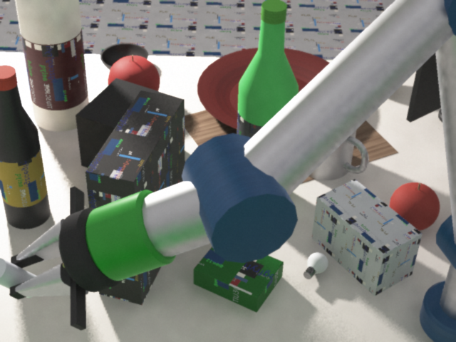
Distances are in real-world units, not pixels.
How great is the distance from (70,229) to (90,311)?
37.1 centimetres

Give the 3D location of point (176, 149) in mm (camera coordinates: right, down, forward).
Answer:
(-63, -26, 1012)

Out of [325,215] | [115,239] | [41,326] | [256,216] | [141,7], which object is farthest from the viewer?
[141,7]

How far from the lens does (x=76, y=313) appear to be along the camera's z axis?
647 mm

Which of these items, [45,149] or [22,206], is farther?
[45,149]

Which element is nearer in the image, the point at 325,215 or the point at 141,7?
the point at 325,215

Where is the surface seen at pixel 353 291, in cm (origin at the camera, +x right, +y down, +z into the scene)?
(15.7, 15.1, 103.5)

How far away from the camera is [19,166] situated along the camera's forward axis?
103.5 cm

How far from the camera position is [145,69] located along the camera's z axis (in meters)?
1.279

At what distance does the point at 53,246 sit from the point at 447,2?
1.221ft

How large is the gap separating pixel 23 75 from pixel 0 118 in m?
0.398

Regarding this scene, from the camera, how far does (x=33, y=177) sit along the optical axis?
1057 millimetres

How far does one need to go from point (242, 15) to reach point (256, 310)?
2.290 m

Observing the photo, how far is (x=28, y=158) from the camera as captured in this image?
103.5cm

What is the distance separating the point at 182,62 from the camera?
142.5 centimetres

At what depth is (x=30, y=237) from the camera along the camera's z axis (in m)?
1.093

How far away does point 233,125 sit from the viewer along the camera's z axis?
125.6 cm
